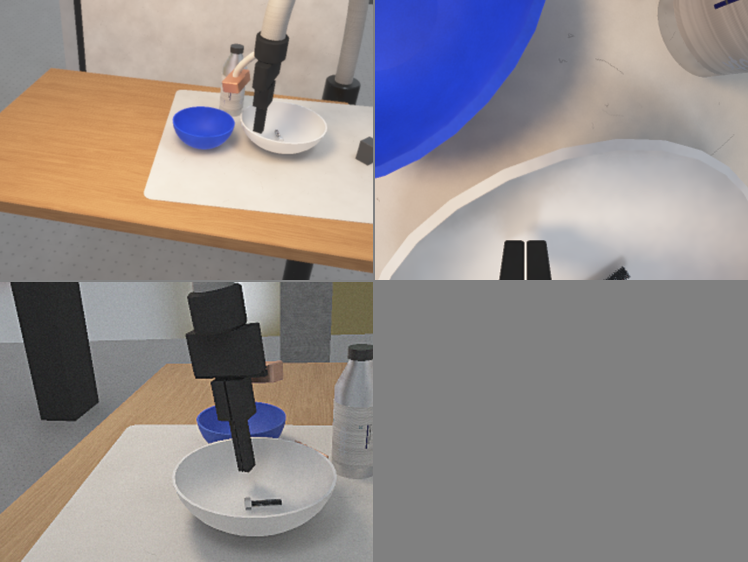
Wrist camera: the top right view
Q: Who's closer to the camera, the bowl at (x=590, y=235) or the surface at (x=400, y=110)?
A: The surface at (x=400, y=110)
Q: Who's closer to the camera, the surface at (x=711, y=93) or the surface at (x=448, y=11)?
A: The surface at (x=448, y=11)
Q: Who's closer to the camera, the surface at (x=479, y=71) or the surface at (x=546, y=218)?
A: The surface at (x=479, y=71)
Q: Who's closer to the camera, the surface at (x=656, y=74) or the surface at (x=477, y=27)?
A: The surface at (x=477, y=27)
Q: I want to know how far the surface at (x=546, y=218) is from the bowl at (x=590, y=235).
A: 2.6 cm
